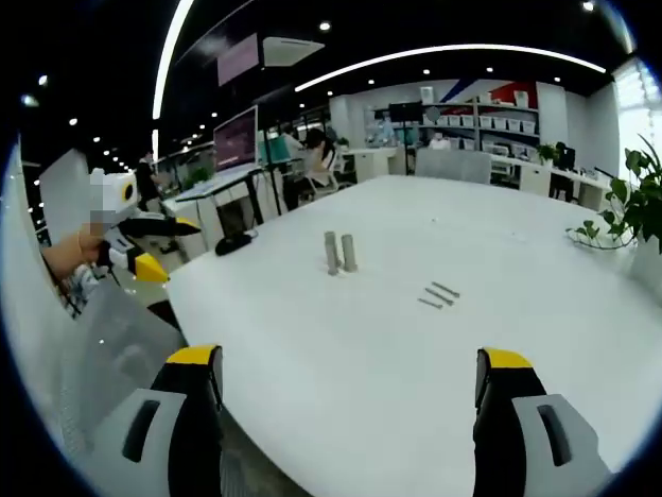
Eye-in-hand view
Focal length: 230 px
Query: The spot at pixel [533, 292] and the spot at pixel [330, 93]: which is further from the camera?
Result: The spot at pixel [330, 93].
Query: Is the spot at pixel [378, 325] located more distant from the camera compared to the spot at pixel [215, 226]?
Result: No.
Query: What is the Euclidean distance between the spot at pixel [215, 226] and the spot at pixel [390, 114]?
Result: 3.52 meters.
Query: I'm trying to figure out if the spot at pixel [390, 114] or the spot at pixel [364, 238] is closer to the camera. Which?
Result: The spot at pixel [364, 238].
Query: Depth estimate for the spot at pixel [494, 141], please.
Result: 3.55 meters.
